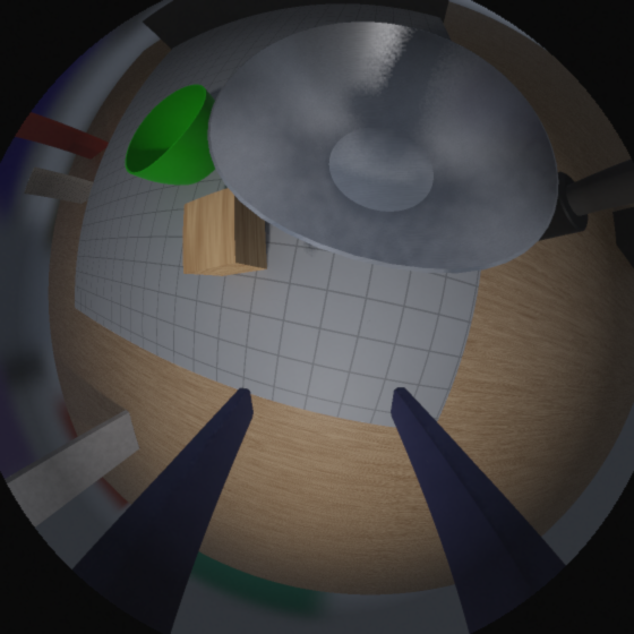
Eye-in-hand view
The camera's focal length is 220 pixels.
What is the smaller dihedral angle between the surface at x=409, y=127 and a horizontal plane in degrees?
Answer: 57 degrees
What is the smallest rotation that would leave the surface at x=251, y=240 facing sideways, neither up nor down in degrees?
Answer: 0 degrees
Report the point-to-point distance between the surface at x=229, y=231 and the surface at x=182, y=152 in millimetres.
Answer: 117 mm
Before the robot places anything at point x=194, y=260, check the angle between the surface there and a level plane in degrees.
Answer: 0 degrees
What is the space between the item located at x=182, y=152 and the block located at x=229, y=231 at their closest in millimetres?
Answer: 60 mm
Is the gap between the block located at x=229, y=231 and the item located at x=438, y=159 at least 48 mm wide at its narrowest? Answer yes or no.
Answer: no
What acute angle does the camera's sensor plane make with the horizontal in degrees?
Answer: 12 degrees
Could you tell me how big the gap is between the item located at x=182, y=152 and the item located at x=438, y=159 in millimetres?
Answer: 62 mm
